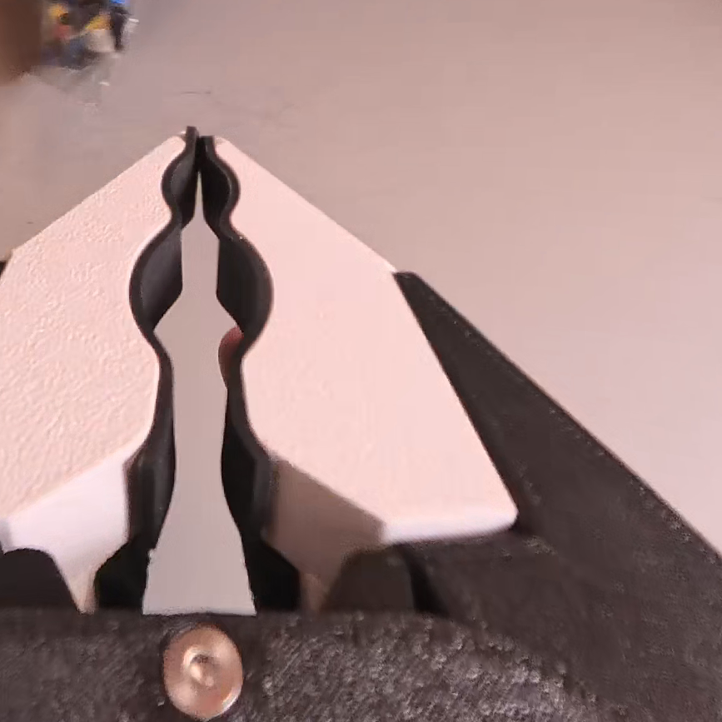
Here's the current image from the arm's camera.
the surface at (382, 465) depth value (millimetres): 75
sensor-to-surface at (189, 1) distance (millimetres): 308
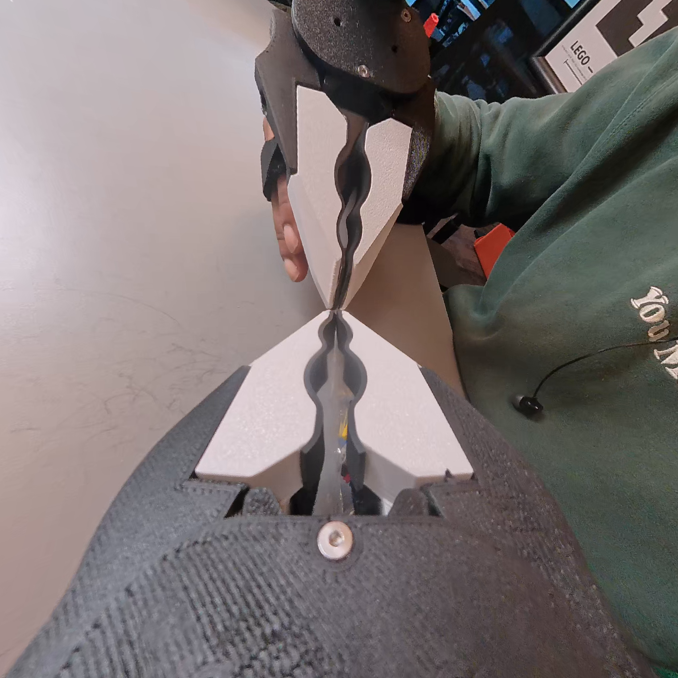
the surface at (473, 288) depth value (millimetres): 364
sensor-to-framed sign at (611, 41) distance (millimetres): 488
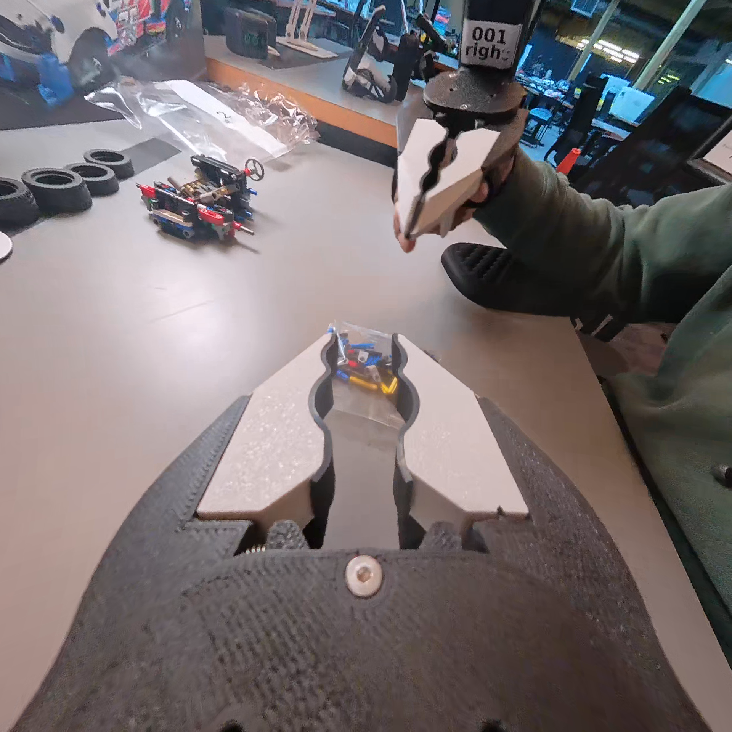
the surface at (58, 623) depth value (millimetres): 127
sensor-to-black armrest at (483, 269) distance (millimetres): 389
